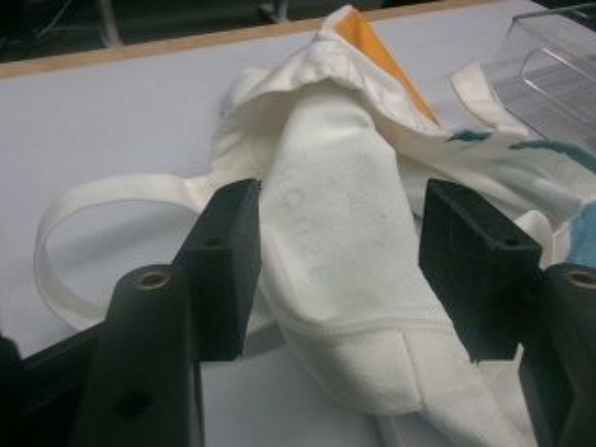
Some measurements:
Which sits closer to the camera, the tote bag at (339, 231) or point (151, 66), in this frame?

tote bag at (339, 231)

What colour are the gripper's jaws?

Black

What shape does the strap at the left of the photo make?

A rounded loop

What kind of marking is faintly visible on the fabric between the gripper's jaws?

Faint printed letters

